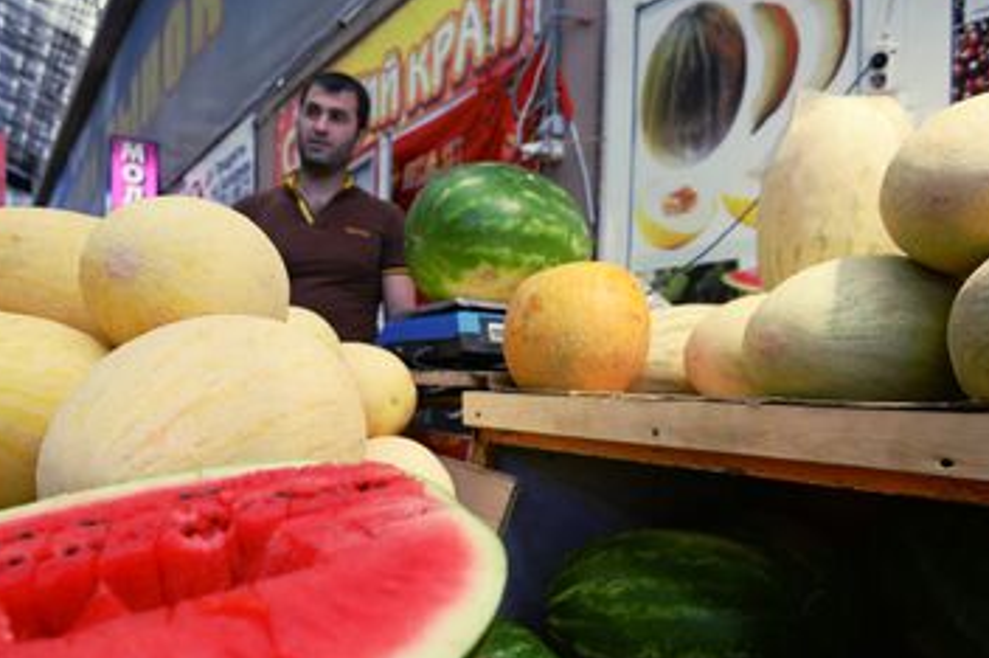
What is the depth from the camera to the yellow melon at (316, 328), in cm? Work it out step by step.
Edges: (286, 312), (341, 342)
Real size across the line of sight ≈ 7.7 cm
Size in the image = √((341 − 286)² + (342 − 312)²) = 63 px
Focal length ≈ 880 px
Depth = focal length × real size / size in the image = 880 × 7.7 / 63 = 107.6 cm
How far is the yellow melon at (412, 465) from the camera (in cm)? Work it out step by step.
Edges: (365, 444), (456, 487)
Real size across the line of sight ≈ 11.4 cm
Size in the image = √((456 − 365)² + (487 − 444)²) = 101 px
Depth = focal length × real size / size in the image = 880 × 11.4 / 101 = 99.3 cm
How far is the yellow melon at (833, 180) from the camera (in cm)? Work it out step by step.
Edges: (813, 93), (813, 265)
Real size across the line of sight ≈ 23.8 cm
Size in the image = 265 − 93 = 172 px
Depth = focal length × real size / size in the image = 880 × 23.8 / 172 = 121.8 cm
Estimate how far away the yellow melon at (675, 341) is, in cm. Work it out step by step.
Edges: (684, 304), (665, 392)
Real size across the line of sight ≈ 14.9 cm
Size in the image = √((684 − 665)² + (392 − 304)²) = 90 px
Depth = focal length × real size / size in the image = 880 × 14.9 / 90 = 145.7 cm
